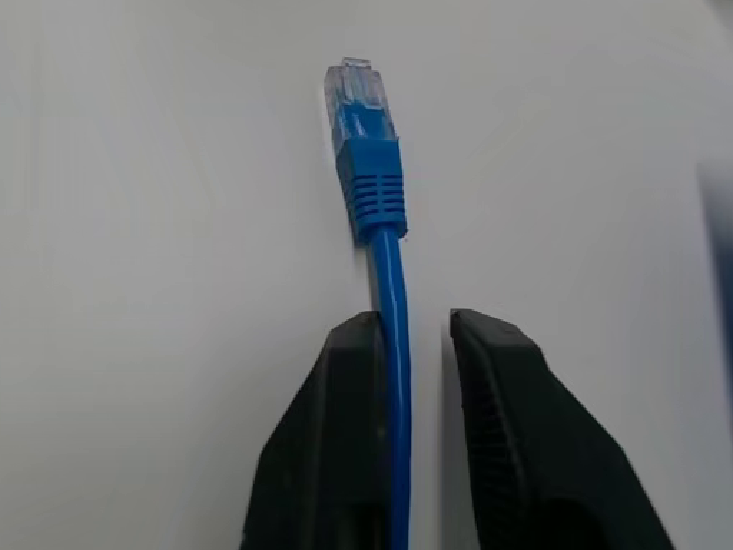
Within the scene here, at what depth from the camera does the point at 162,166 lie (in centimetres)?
10.1

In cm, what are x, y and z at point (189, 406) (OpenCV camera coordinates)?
(-2.8, 2.1, 8.9)

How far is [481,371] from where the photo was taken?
0.257 ft

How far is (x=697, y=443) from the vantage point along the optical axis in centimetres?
11.3

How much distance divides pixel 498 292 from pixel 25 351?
83 millimetres

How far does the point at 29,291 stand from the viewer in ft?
0.289

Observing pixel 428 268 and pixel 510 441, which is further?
pixel 428 268

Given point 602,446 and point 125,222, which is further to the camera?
point 125,222

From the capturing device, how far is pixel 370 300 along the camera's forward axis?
0.339ft

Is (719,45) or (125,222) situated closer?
(125,222)

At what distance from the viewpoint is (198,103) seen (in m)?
0.108

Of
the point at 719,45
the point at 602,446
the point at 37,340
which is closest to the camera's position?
the point at 602,446

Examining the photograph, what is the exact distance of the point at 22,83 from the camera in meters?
0.102

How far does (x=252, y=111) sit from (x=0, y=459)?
0.073m

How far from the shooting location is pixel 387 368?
9.7cm

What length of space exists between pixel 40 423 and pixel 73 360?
10 mm

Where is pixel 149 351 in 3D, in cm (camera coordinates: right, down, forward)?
(-3.5, 1.2, 9.0)

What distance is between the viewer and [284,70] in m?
0.116

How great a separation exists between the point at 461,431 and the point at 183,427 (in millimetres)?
47

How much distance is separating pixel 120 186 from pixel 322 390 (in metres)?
0.054

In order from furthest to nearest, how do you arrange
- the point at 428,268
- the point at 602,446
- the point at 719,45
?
the point at 719,45, the point at 428,268, the point at 602,446

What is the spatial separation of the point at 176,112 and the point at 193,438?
0.197 feet

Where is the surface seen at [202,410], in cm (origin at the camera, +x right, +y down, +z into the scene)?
(-2.6, 2.2, 8.9)
